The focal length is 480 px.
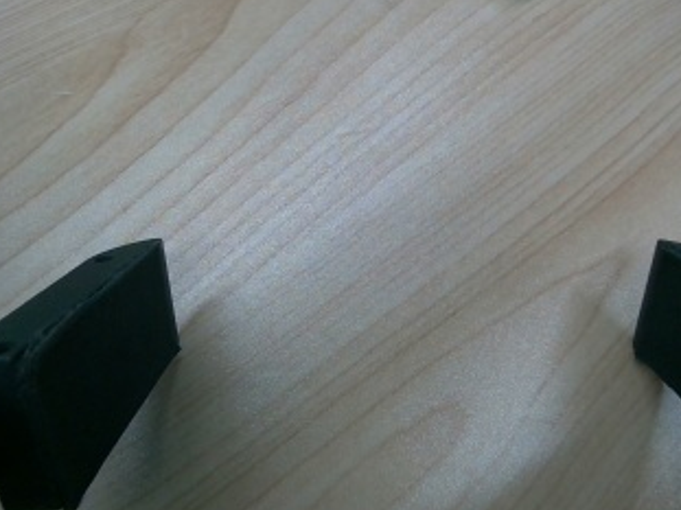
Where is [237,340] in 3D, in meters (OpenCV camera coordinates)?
(-0.020, 0.017, 0.097)

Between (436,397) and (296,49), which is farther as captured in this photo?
(296,49)

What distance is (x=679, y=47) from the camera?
4.84 inches

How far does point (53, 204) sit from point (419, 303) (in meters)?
0.086

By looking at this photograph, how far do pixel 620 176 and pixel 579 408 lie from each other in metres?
0.056

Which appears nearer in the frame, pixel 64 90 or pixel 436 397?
pixel 436 397

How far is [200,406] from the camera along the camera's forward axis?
0.092 m

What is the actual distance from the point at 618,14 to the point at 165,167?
130 millimetres

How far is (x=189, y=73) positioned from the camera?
0.126 m

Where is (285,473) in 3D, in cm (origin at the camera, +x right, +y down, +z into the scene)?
(-1.0, 3.9, 8.6)

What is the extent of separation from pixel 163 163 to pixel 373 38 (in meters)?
0.065

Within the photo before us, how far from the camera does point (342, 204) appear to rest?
108mm

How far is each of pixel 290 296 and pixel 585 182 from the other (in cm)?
7.2

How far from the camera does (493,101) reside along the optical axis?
0.387 ft

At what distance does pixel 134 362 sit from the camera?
0.071 metres

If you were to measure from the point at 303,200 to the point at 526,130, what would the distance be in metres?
0.057

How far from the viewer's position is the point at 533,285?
0.098m

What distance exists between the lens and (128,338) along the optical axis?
7.0 cm

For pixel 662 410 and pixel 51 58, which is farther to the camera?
pixel 51 58

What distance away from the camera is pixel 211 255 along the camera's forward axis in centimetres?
10.5

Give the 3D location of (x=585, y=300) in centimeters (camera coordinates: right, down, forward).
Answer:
(5.1, 1.0, 9.6)
